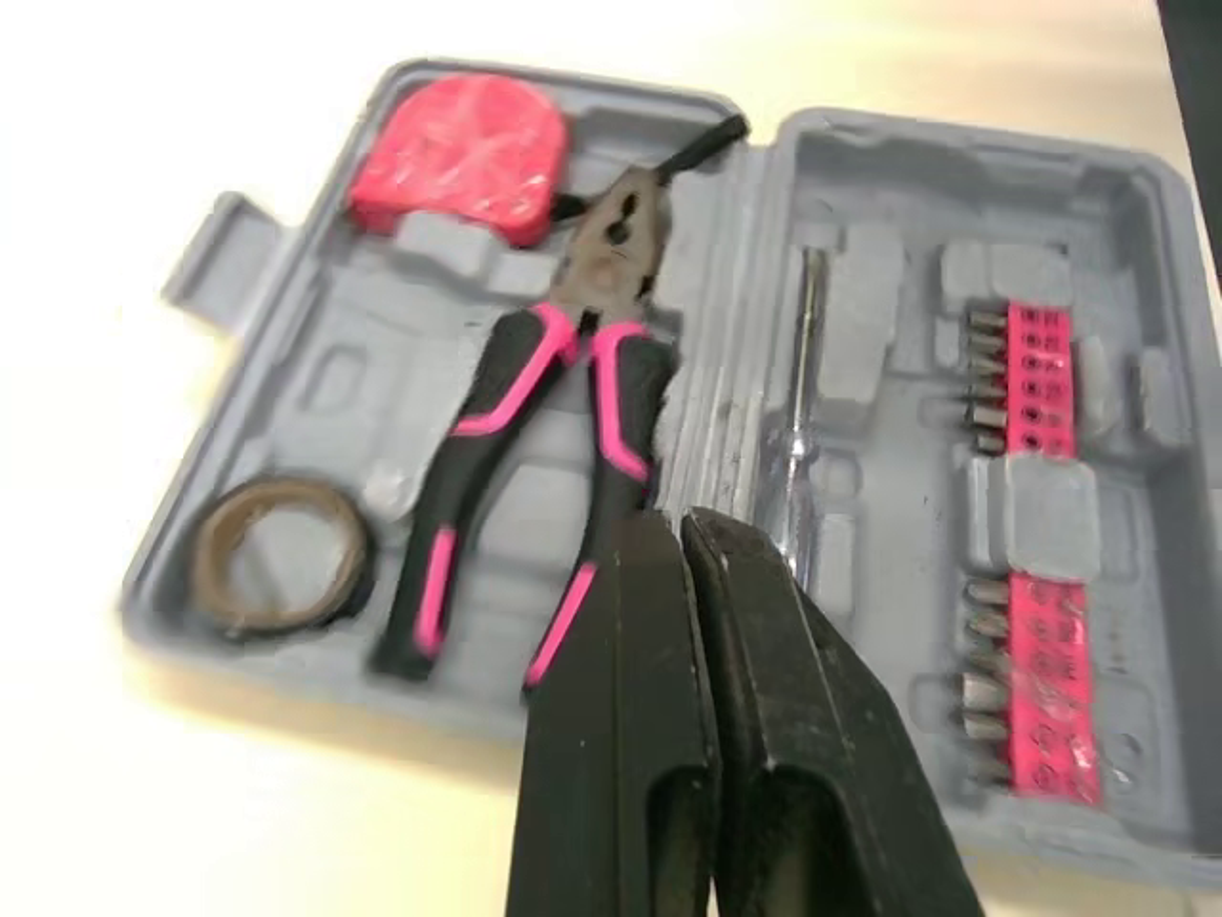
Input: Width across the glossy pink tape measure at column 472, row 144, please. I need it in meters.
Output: 0.058 m, roughly.
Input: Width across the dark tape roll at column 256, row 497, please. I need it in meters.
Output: 0.042 m, roughly.
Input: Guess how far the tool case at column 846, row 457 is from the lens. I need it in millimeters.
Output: The tool case at column 846, row 457 sits about 186 mm away.
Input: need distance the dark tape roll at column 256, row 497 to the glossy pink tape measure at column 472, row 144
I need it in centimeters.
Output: I'd say 11.9 cm.
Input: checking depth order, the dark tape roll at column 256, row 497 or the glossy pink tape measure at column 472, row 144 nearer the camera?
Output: The nearer one is the dark tape roll.
